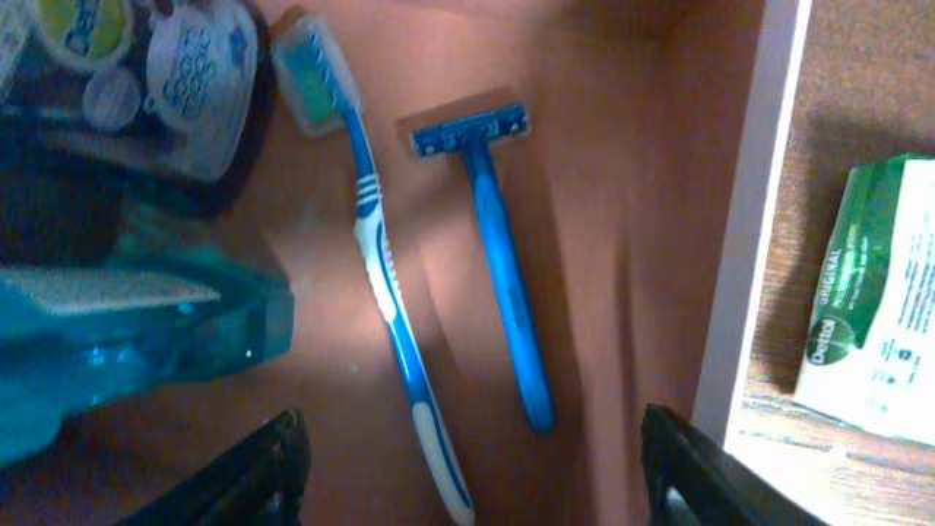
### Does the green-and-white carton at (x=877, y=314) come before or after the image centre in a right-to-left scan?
Before

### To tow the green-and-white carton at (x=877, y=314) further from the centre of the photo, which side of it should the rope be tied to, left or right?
Right

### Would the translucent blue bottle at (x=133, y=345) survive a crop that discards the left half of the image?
No

